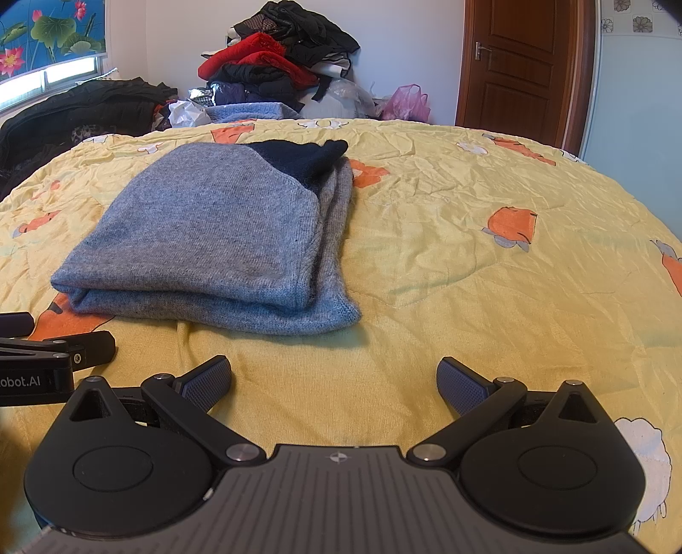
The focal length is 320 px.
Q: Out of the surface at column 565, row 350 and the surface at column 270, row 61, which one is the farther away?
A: surface at column 270, row 61
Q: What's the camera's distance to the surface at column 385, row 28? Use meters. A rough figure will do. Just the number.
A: 1.7
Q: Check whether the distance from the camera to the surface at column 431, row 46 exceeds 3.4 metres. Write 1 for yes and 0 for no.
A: 0
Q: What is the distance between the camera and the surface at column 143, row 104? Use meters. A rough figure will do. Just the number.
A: 0.7
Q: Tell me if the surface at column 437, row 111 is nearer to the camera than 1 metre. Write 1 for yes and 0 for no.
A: 0
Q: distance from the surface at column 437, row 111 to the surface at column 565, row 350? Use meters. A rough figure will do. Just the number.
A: 2.3
